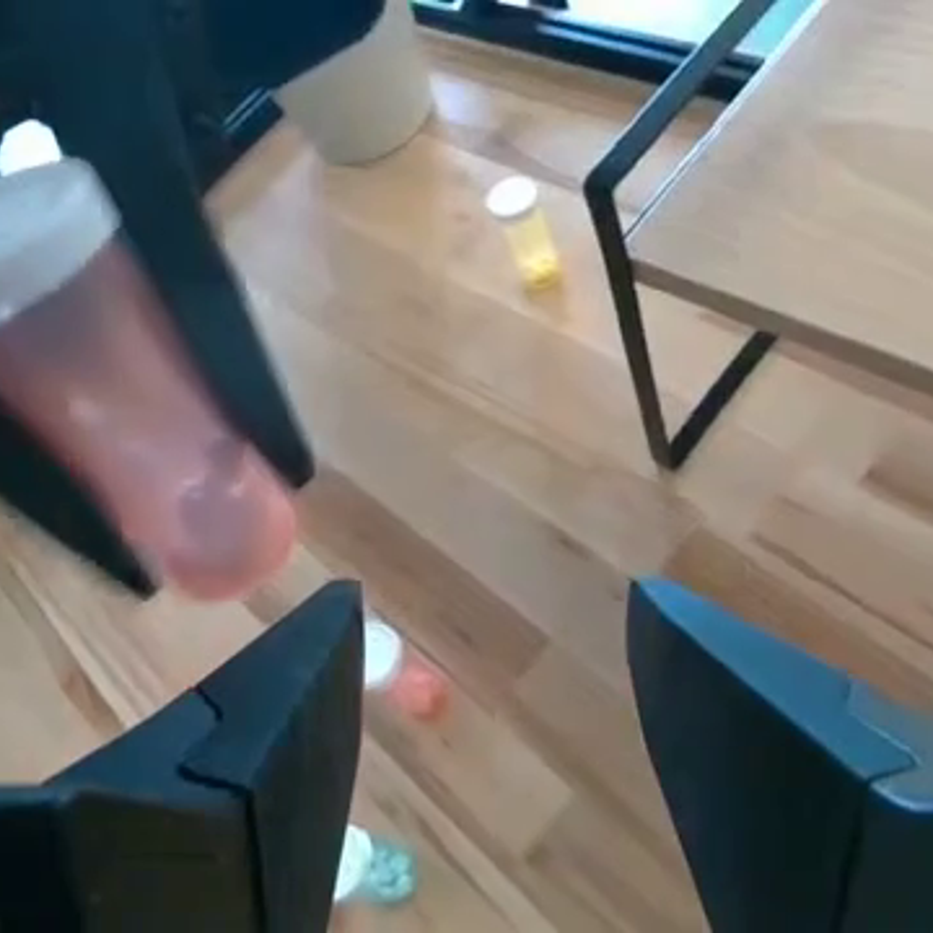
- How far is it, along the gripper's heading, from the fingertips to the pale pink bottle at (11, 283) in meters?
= 0.007
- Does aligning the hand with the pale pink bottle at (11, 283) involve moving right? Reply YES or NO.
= NO
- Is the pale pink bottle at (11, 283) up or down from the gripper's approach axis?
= up
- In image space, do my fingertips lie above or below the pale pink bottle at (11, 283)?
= below
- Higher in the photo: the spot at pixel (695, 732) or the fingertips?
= the fingertips
